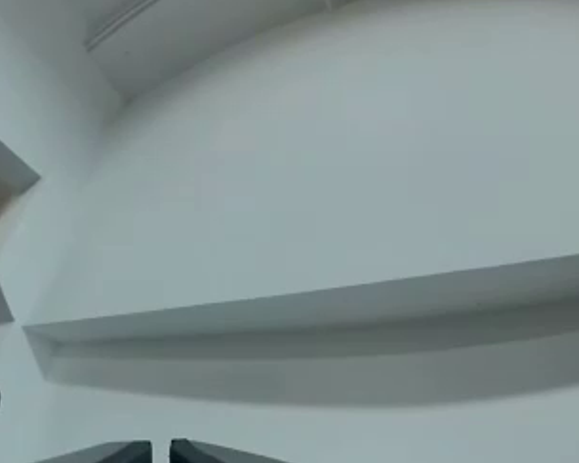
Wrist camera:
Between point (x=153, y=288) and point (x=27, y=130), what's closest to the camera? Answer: point (x=153, y=288)
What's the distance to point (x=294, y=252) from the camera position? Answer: roughly 51.0 cm
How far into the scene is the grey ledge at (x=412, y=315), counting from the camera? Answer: roughly 52.3 cm
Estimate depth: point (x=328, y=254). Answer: roughly 49.2 cm
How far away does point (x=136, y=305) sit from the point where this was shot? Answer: roughly 52.7 cm
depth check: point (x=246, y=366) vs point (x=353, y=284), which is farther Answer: point (x=246, y=366)
